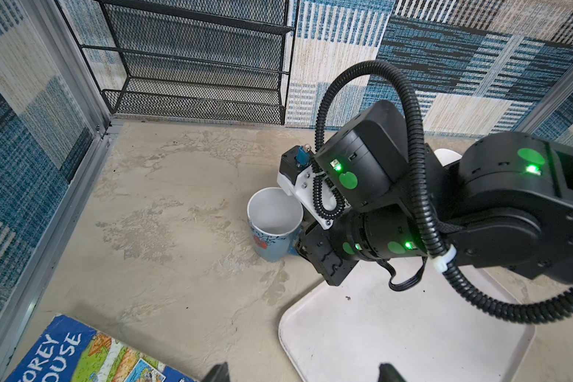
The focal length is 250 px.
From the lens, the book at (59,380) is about 27.1 centimeters away.
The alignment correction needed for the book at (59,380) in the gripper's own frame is 26.5 centimeters to the left and 19.0 centimeters down.
